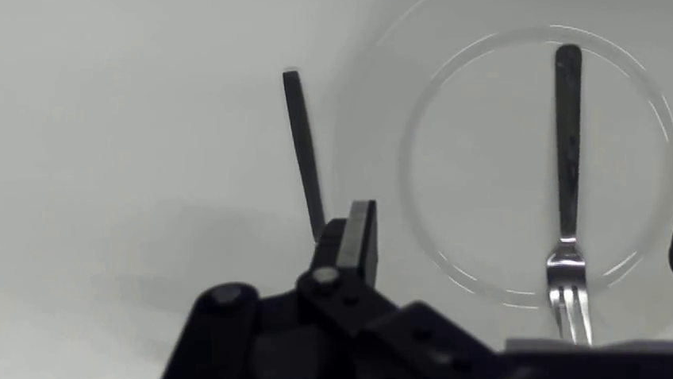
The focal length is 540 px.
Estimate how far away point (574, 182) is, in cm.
33.8
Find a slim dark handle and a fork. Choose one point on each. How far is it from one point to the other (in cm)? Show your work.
Slim dark handle: pixel (569, 53), depth ≈ 33.5 cm
Fork: pixel (566, 262), depth ≈ 35.1 cm
Offset across the image ≈ 13.2 cm
Depth offset = 35.1 - 33.5 = 1.6 cm
Distance = sqrt(offset across the image^2 + depth offset^2) = sqrt(13.2^2 + 1.6^2) = 13.3 cm
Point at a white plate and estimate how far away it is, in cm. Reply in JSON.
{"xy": [445, 97], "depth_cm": 34.0}
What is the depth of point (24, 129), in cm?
35.3
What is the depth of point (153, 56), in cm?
34.7
